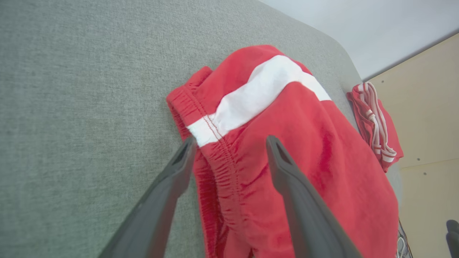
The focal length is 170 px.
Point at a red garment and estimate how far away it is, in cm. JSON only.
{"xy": [373, 119], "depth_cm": 31.4}
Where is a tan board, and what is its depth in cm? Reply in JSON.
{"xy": [418, 90], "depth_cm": 95.1}
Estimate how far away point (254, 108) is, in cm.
12.9
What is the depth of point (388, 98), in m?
1.078
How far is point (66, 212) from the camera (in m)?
0.095
